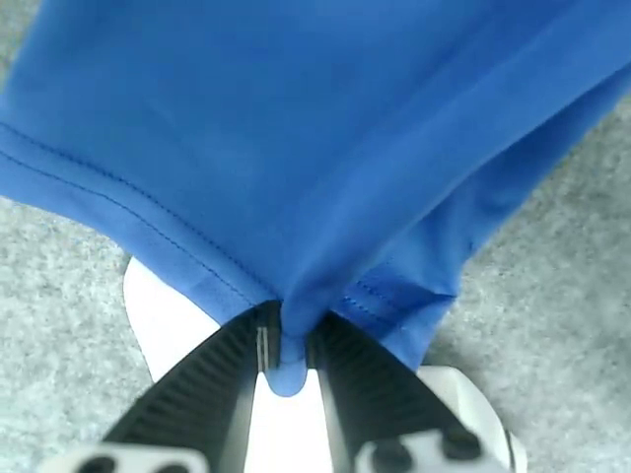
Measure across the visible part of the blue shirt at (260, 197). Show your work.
True size ≈ 15.4 cm
Opposite edges: (10, 197), (525, 197)
Size in the image = 525 - 10 = 515 px
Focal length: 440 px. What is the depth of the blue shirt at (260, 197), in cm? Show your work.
Distance from the camera = focal length * true size / size in the image = 440 * 15.4 / 515 = 13.2 cm
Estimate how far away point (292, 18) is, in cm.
11.8
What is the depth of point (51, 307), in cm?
16.5
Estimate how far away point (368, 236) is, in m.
0.130
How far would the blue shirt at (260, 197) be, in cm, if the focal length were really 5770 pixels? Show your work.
Distance from the camera = focal length * true size / size in the image = 5770 * 15.4 / 515 = 172.5 cm
